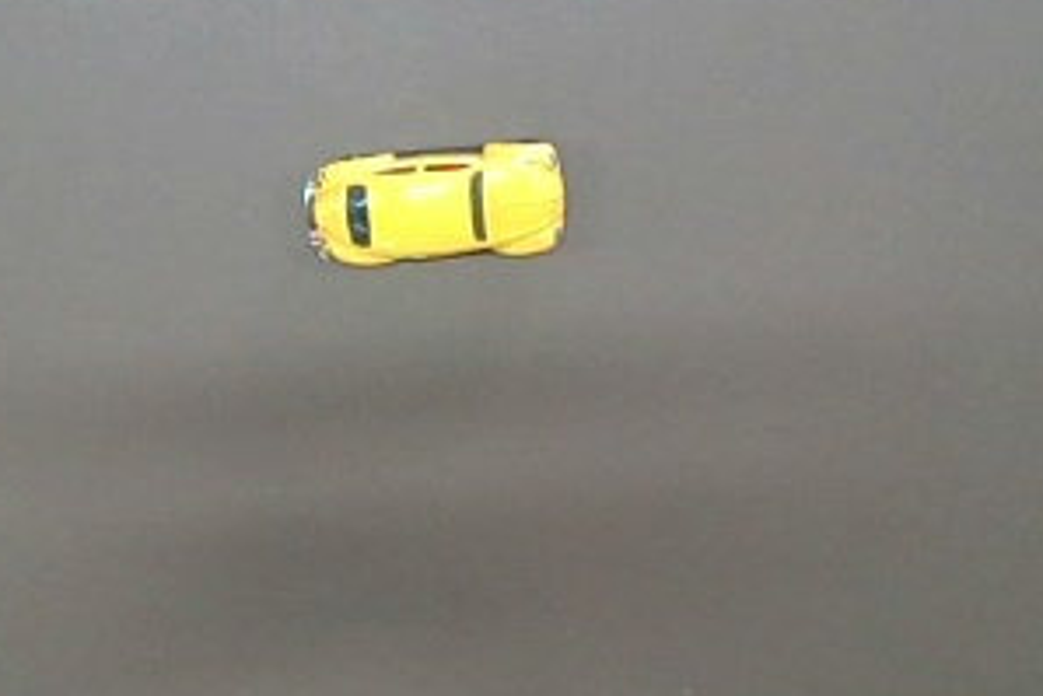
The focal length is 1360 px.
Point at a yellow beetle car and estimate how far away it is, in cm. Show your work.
Location: (435, 204)
Opposite edges: (309, 214), (564, 196)
Size in pixels = sqrt((564 - 309)^2 + (214 - 196)^2) = 256 px
Real size ≈ 10.7 cm
Depth = focal length * real size / size in pixels = 1360 * 10.7 / 256 = 56.8 cm
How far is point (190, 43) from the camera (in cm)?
58.3
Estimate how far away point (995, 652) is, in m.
0.62
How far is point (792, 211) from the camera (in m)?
0.59
